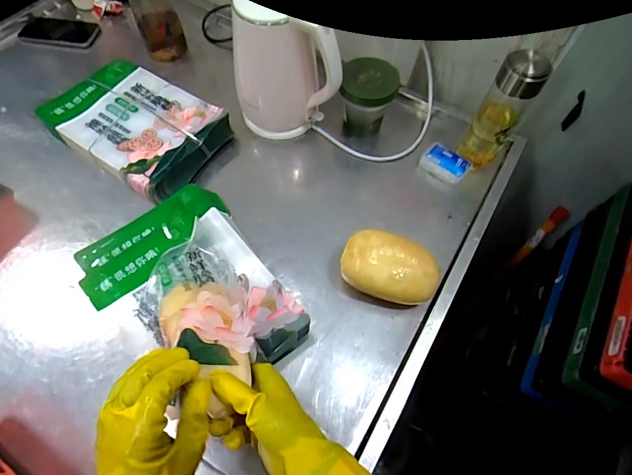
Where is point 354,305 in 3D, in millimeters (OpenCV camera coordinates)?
(58, 102, 561)

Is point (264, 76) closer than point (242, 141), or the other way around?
point (264, 76)

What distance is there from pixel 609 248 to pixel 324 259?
0.505 metres

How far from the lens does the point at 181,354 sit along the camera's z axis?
1.155 ft

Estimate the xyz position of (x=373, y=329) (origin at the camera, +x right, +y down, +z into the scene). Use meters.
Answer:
(0.084, 0.134, 0.546)

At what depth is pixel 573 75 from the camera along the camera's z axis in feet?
2.004

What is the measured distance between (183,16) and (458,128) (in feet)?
2.252

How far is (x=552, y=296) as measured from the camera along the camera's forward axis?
75.5 cm

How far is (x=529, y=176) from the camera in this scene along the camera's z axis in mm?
831

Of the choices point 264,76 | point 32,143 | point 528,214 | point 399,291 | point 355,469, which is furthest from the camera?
point 528,214

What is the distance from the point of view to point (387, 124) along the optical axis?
753 millimetres

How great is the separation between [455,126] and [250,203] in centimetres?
42.3

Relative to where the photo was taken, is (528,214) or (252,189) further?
(528,214)

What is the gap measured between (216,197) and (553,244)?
79.5 cm

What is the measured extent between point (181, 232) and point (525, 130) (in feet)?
2.118

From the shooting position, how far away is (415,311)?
21.96 inches

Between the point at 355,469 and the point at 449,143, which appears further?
the point at 449,143

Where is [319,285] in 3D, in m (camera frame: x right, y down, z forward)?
(0.005, 0.073, 0.569)

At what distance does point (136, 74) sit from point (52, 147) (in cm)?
21.0

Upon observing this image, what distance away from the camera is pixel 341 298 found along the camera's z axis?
56.2 centimetres

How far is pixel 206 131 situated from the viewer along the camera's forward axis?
0.659 meters

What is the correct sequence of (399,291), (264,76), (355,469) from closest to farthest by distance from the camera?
(355,469) < (399,291) < (264,76)

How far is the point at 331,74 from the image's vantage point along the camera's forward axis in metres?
0.583
